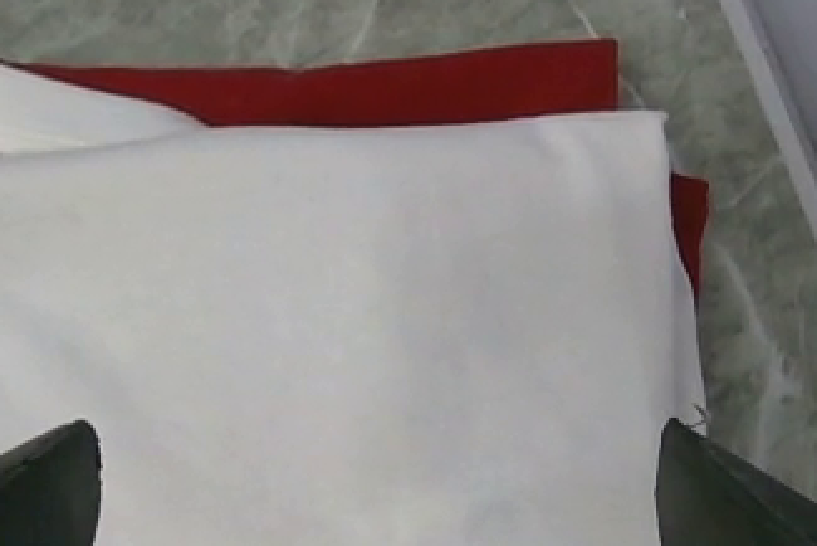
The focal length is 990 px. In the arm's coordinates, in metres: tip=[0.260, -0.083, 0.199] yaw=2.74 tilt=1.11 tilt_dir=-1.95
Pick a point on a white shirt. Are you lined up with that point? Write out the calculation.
White shirt: at (260, 411)
Where the gripper would land if lowered vertically: (410, 503)
Offset right in the image ≈ -0.044 m
Offset up in the image ≈ 0.027 m
Image right, in the arm's axes = (cos(yaw), sin(yaw)) = (cos(2.74), sin(2.74)) = (-0.920, 0.391)
Image up, in the arm's axes = (-sin(yaw), cos(yaw)) = (-0.391, -0.920)
Move = offset right · image right + offset up · image up = -0.044 · (-0.920, 0.391) + 0.027 · (-0.391, -0.920) = (0.030, -0.042) m
New position = tip + move = (0.260, -0.083) + (0.030, -0.042) = (0.290, -0.125) m
Length of the move = √(0.030² + (-0.042)²) = 0.052 m
Lined up (within 0.02 m)? 0.052 ≥ 0.02, so no
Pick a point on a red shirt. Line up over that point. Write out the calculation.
Red shirt: at (413, 89)
Where the gripper would land if lowered vertically: (410, 503)
Offset right in the image ≈ -0.001 m
Offset up in the image ≈ 0.149 m
Image right, in the arm's axes = (cos(yaw), sin(yaw)) = (cos(2.74), sin(2.74)) = (-0.920, 0.391)
Image up, in the arm's axes = (-sin(yaw), cos(yaw)) = (-0.391, -0.920)
Move = offset right · image right + offset up · image up = -0.001 · (-0.920, 0.391) + 0.149 · (-0.391, -0.920) = (-0.057, -0.137) m
New position = tip + move = (0.260, -0.083) + (-0.057, -0.137) = (0.203, -0.220) m
Length of the move = √((-0.057)² + (-0.137)²) = 0.148 m
Lined up to begin with (within 0.02 m)? 0.148 ≥ 0.02, so no
